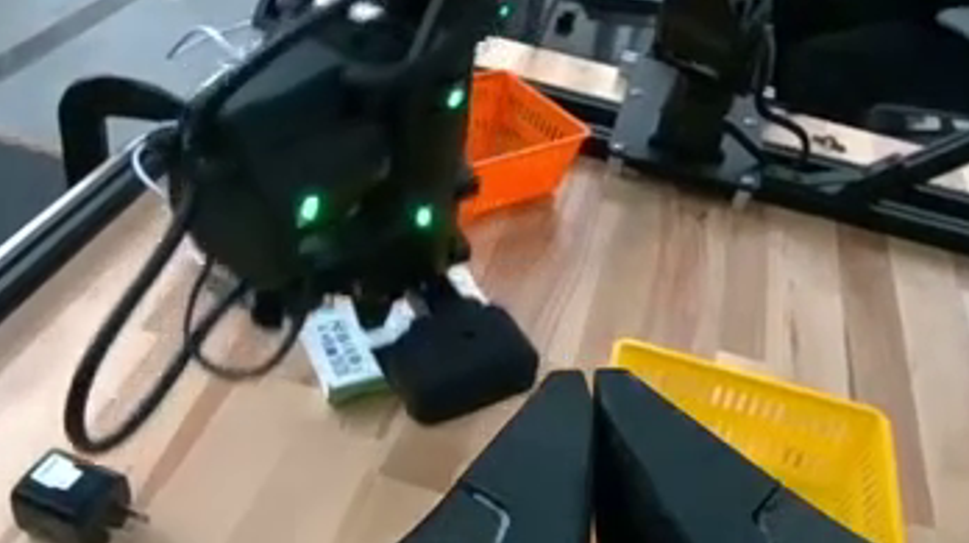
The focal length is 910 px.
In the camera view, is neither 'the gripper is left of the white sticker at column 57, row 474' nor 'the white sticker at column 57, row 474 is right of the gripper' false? No.
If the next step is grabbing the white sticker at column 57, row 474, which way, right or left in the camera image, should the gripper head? Left.
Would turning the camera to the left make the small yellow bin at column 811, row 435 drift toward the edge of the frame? Yes.
